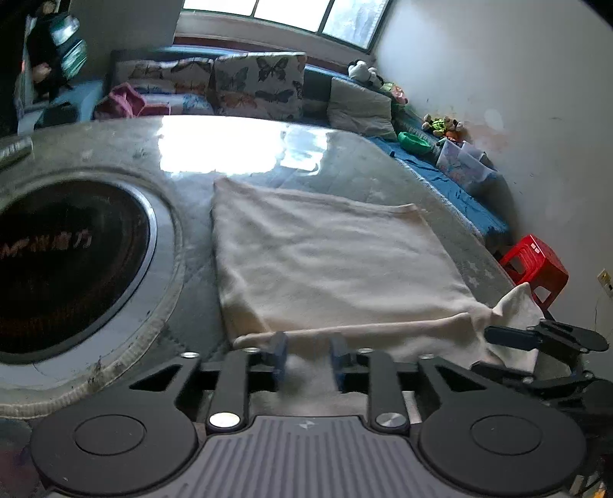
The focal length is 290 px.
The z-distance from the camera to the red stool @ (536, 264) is 108.1 centimeters.
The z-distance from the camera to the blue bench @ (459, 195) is 157.6 centimeters.
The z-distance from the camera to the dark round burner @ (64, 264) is 17.9 centimeters.
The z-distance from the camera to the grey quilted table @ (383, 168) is 52.7 centimeters.
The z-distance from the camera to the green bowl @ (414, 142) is 181.9 centimeters.
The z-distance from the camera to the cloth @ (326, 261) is 26.7 centimeters.
